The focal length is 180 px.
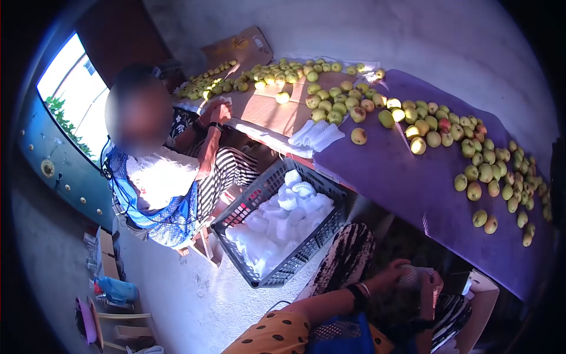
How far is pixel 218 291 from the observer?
83.0 centimetres

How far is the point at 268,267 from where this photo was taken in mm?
624

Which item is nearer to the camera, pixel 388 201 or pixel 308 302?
pixel 308 302

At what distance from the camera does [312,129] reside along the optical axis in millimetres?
615

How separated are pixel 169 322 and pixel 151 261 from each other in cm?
52.3

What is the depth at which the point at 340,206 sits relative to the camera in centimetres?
69.4

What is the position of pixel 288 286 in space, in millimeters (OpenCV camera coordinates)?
(2, 501, 775)

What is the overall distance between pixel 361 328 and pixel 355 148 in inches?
20.22

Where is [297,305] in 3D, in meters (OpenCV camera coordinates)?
(0.018, 0.238, 0.297)

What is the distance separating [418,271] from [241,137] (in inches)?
46.61

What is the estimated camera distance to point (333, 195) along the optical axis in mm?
736

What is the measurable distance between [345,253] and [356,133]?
364 mm

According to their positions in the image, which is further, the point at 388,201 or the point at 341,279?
the point at 388,201

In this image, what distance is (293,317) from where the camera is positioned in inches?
9.98

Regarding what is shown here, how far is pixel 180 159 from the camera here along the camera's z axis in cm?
51.6

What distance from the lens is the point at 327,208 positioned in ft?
2.45

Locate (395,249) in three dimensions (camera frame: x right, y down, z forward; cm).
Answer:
(45.0, 27.9, 62.8)

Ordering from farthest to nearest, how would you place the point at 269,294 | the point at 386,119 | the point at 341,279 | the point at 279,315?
the point at 269,294
the point at 386,119
the point at 341,279
the point at 279,315

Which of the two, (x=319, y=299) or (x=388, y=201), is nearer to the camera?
(x=319, y=299)

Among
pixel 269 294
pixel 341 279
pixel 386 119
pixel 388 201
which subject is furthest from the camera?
pixel 269 294

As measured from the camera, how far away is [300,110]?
2.467 feet

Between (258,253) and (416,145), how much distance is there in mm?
699

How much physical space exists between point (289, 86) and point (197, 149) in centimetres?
59.8
